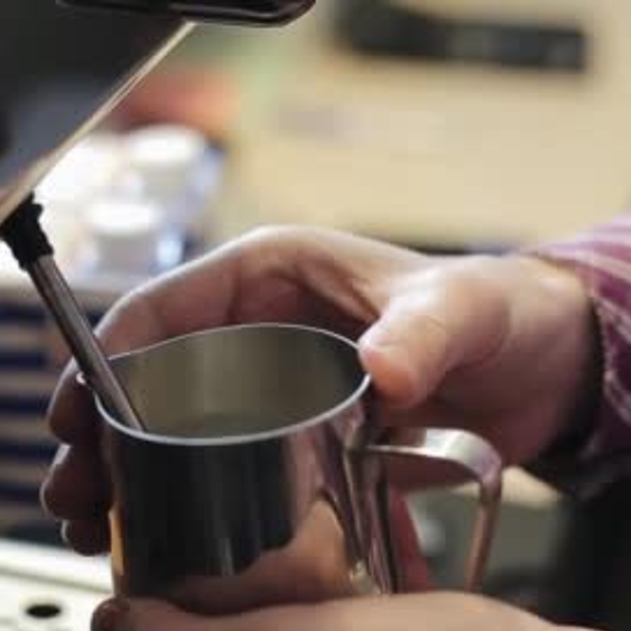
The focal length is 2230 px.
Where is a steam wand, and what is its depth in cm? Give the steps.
Pixel: (66, 307)
Edges: (15, 209), (133, 428)
Apparent span = sqrt((133 - 15)^2 + (428 - 209)^2) = 249 px
Real span ≈ 7.5 cm
Depth = focal length * real span / apparent span = 2230 * 7.5 / 249 = 67.2 cm
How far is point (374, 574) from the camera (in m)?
0.665
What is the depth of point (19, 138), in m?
0.636
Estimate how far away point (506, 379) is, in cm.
85.7
